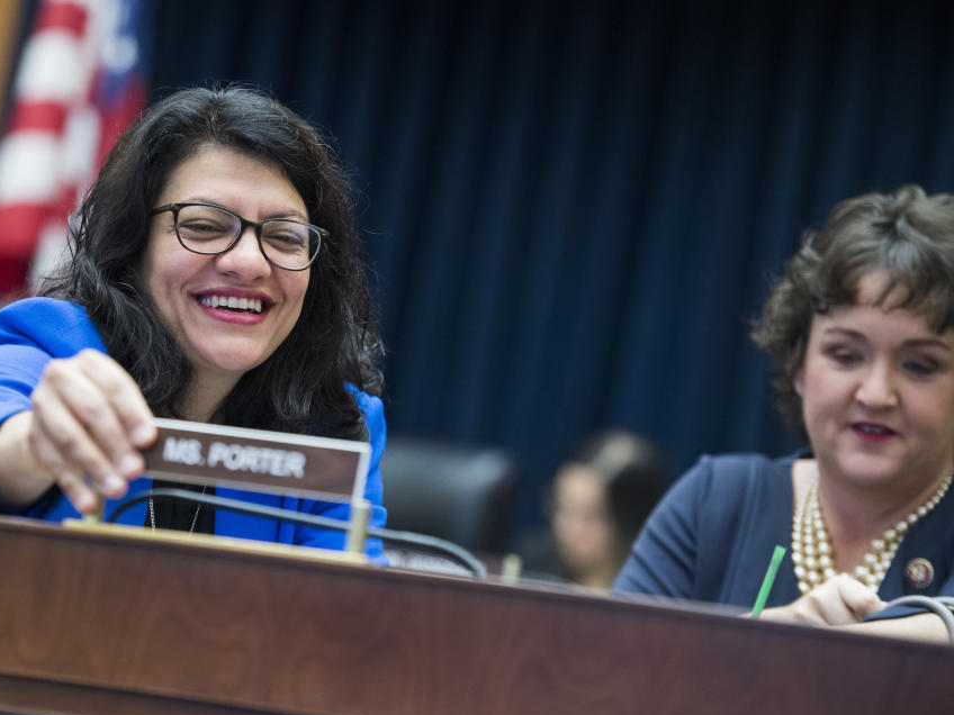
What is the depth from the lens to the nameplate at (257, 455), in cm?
257.2
